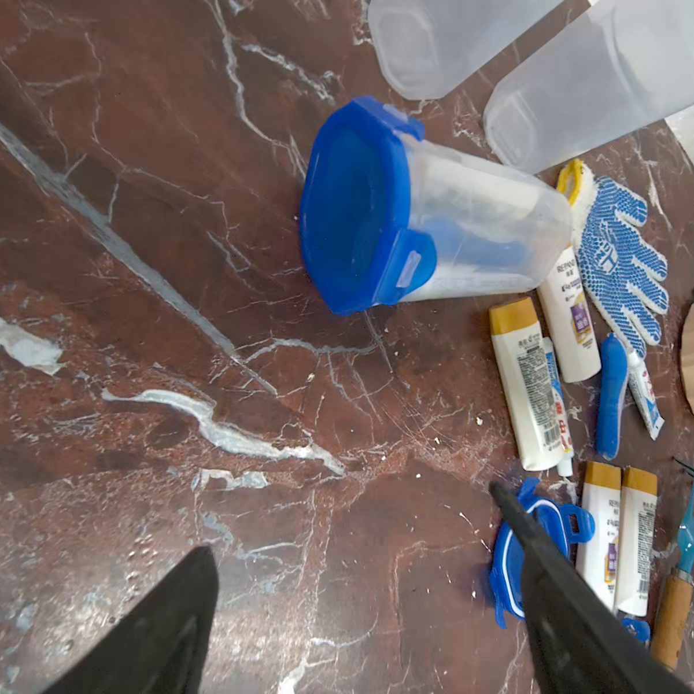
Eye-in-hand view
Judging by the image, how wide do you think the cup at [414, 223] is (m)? 0.078 meters
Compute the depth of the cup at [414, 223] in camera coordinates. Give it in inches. Approximately 6.3 inches.
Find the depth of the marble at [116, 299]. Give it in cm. 17.3 centimeters or so.
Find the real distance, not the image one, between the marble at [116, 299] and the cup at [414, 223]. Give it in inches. They're about 5.3 inches apart.
